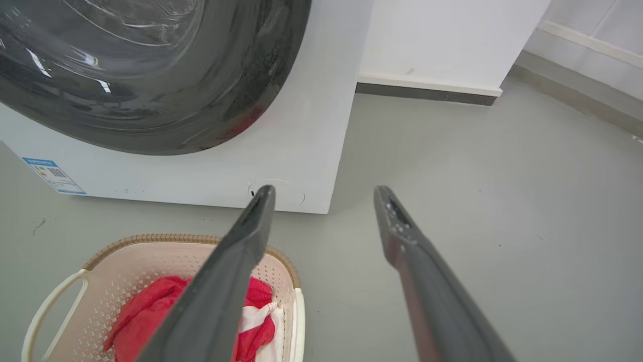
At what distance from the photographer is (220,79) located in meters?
0.274

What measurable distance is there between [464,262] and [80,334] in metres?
0.698

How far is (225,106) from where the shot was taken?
0.291m

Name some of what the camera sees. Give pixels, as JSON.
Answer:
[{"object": "basket", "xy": [150, 239]}]

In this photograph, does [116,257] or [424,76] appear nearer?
[116,257]

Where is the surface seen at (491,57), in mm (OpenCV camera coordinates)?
(558, -396, 786)

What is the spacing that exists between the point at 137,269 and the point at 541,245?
0.845 m

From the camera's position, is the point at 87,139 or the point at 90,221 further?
the point at 90,221

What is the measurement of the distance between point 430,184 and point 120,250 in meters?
0.711

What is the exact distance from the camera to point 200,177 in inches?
17.75

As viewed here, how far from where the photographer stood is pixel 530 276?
527mm

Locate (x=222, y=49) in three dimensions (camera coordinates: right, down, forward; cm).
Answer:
(-10.0, -13.3, 25.3)

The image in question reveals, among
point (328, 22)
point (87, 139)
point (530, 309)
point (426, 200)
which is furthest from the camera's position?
point (426, 200)

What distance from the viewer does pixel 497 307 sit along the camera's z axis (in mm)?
481

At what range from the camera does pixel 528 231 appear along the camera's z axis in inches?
23.95

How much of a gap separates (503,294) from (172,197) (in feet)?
2.310

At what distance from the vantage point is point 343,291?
495mm

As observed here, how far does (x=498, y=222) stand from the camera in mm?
625
